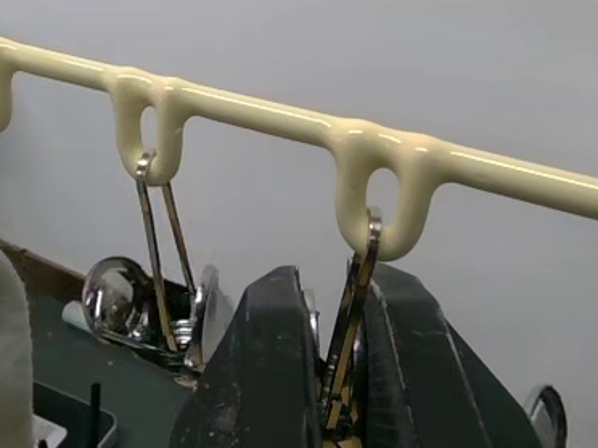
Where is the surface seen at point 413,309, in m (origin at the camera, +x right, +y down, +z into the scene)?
(0.015, 0.011, 0.081)

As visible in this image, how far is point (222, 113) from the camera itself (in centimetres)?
10.4

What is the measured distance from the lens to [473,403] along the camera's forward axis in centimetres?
6.8

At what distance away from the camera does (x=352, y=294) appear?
0.088 m

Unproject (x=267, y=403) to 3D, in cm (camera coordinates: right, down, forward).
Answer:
(-0.3, 1.9, 6.6)

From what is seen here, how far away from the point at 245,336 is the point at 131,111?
0.172ft

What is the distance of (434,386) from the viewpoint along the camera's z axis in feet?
0.226

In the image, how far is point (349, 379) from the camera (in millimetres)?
87

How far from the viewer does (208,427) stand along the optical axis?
0.211ft

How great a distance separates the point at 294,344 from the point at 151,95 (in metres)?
0.054

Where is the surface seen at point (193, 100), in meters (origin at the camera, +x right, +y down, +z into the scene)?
(-0.018, -0.021, 0.105)

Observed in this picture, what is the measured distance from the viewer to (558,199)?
3.38 inches

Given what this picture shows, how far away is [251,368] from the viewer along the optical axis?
70 millimetres

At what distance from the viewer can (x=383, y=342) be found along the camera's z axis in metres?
0.077

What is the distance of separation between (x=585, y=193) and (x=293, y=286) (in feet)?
0.133
